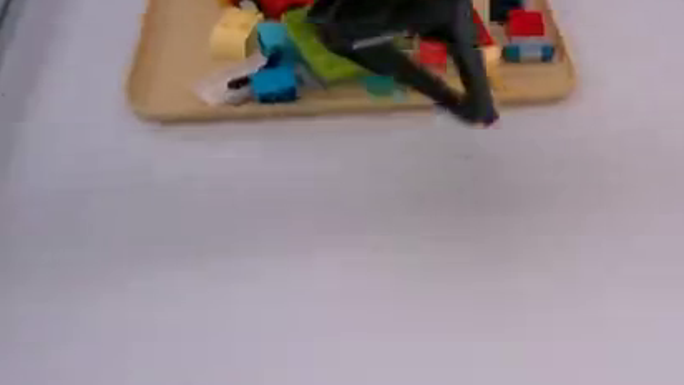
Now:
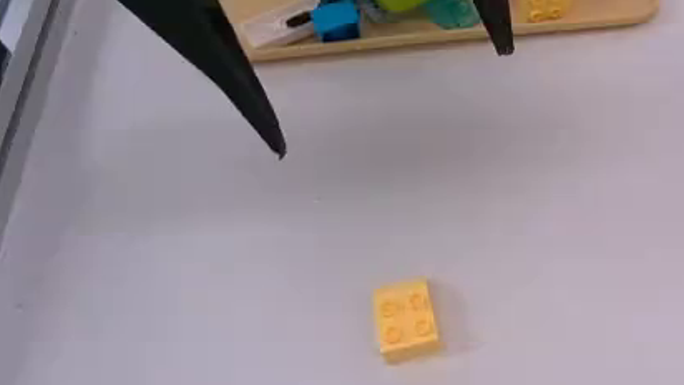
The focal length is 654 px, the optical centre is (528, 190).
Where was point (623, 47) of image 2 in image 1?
[542, 121]
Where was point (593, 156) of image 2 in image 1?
[511, 220]
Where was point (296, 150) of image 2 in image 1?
[225, 210]
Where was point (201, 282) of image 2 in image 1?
[125, 332]
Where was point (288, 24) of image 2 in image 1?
[229, 85]
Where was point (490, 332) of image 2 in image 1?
[409, 382]
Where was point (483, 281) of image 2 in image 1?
[404, 333]
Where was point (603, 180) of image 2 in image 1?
[519, 241]
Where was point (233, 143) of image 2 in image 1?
[165, 197]
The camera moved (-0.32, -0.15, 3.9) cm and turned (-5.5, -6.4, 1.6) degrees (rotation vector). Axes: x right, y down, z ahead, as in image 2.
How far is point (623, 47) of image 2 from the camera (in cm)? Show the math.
Match in image 1: (542, 121)
Lens distortion: small
With the camera's turn undone = (542, 121) rotated by (5.5, 6.4, -1.6) degrees = (614, 54)
Parallax in x = 614 - 623 = -9 px, too small to triangulate
Depth by eye ≈ 51.9 cm
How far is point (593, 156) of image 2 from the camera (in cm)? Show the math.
Match in image 1: (511, 220)
Lens distortion: small
With the camera's turn undone = (511, 220) rotated by (5.5, 6.4, -1.6) degrees = (584, 157)
Parallax in x = 584 - 593 = -9 px, too small to triangulate
Depth by eye ≈ 45.3 cm
